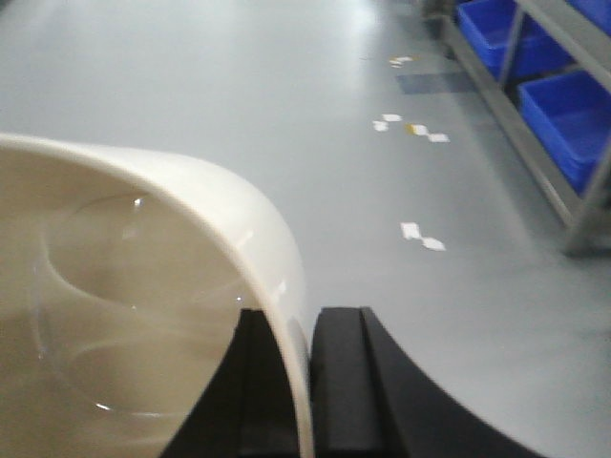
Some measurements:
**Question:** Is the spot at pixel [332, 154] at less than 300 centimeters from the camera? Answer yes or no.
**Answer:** yes

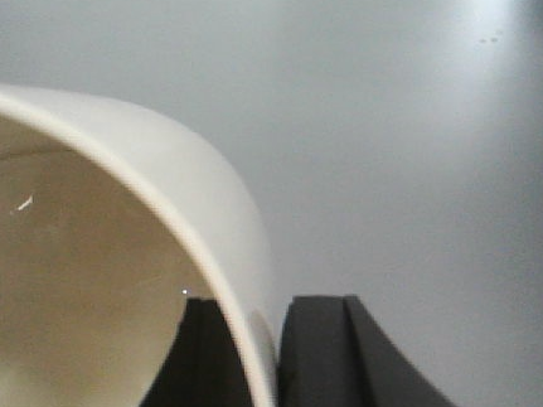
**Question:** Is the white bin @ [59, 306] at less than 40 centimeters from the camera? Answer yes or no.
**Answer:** yes

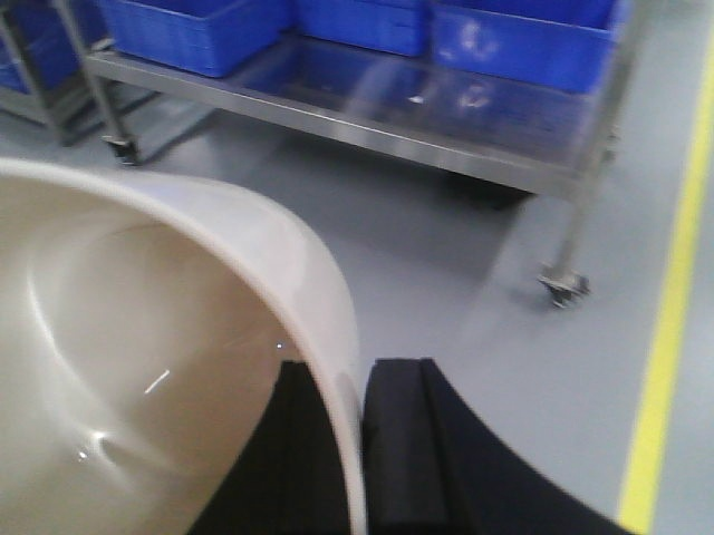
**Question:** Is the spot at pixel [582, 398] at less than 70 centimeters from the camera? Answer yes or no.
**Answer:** no

